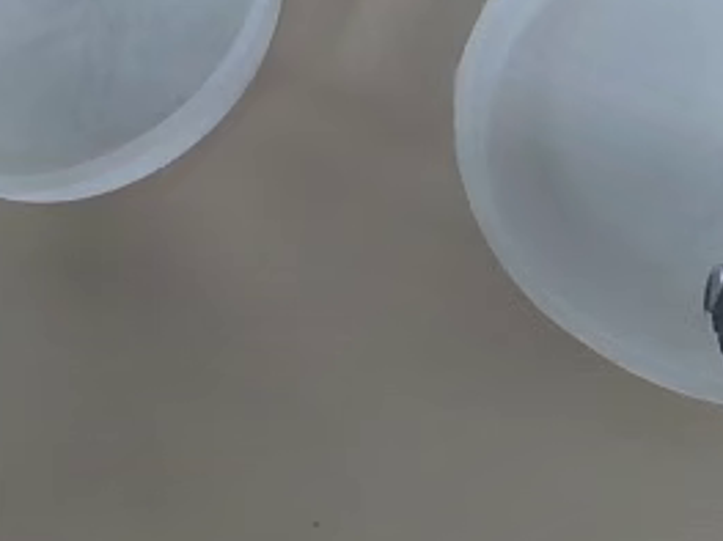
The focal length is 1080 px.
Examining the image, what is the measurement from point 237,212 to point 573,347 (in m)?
0.041

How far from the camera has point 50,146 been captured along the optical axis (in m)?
0.137

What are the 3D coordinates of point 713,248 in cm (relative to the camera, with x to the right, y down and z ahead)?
(3.5, -0.2, 11.4)

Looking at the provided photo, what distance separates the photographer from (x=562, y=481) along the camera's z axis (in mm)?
107

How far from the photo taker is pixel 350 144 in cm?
12.7

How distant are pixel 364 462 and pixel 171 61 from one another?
0.188ft

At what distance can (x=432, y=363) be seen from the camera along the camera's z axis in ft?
0.379

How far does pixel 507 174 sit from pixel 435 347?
2.0 cm

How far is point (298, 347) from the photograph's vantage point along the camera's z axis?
0.120m

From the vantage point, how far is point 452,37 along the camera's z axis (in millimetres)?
129

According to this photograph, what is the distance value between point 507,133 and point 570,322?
0.075 ft

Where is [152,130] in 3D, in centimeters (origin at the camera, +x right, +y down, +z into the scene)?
(-2.7, -1.8, 13.4)

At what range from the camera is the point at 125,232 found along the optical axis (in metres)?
0.129

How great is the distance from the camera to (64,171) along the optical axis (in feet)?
0.437

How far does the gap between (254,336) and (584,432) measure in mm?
37

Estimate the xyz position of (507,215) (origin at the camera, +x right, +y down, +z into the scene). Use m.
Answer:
(0.015, -0.006, 0.117)

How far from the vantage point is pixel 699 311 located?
11.1cm
